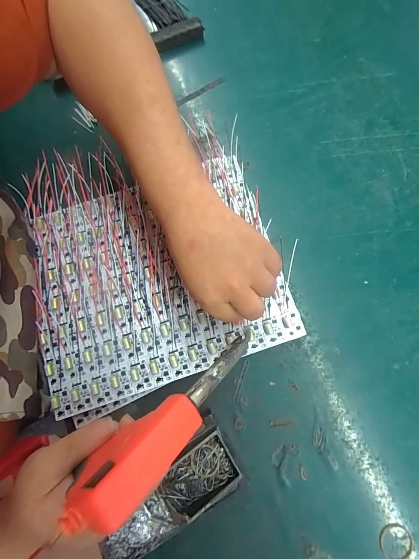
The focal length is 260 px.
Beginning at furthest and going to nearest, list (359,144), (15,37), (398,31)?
(398,31) > (359,144) > (15,37)

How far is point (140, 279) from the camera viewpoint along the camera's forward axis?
12.51 inches

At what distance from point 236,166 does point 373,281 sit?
229 millimetres

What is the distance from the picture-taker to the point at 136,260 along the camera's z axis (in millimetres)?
324

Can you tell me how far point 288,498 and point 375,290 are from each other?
255 mm

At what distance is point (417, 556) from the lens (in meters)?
0.268

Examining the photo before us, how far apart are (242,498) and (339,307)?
23.8cm

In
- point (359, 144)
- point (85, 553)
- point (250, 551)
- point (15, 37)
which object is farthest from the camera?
point (85, 553)

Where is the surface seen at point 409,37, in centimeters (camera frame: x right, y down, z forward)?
(31.0, -37.5, 41.1)

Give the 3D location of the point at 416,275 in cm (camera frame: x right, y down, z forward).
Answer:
(25.8, -0.5, 33.1)

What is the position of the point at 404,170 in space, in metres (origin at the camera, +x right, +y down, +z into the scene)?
(0.265, -0.148, 0.360)

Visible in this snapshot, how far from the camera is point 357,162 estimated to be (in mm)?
366

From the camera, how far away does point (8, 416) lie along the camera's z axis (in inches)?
9.19

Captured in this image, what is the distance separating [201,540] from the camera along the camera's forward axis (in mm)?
276

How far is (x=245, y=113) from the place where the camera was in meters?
0.386

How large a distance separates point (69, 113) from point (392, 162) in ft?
1.553

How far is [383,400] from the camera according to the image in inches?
11.77

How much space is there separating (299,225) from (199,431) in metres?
0.274

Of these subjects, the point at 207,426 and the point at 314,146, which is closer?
the point at 207,426

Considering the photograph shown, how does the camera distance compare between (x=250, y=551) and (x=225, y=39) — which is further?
(x=225, y=39)

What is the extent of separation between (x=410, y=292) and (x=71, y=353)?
41.2cm

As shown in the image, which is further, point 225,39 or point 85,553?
point 85,553

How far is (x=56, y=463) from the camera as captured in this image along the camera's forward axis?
0.645 feet
